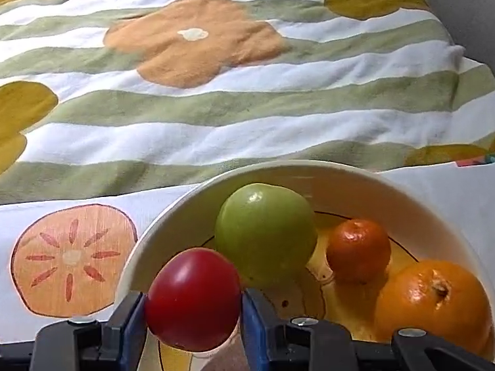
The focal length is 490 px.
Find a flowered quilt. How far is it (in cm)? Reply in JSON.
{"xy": [137, 64], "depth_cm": 73.1}
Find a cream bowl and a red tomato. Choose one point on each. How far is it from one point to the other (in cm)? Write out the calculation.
Cream bowl: at (419, 228), depth: about 26.9 cm
Red tomato: at (194, 306), depth: about 13.9 cm
Gap across the image: about 13.4 cm
Depth gap = 26.9 - 13.9 = 13.0 cm
Straight-line distance = sqrt(gap across the image^2 + depth gap^2) = sqrt(13.4^2 + 13.0^2) = 18.7 cm
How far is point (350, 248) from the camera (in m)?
0.253
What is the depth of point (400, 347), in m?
0.091
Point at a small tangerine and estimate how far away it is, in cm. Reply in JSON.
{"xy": [359, 251], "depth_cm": 25.2}
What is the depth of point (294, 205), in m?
0.247
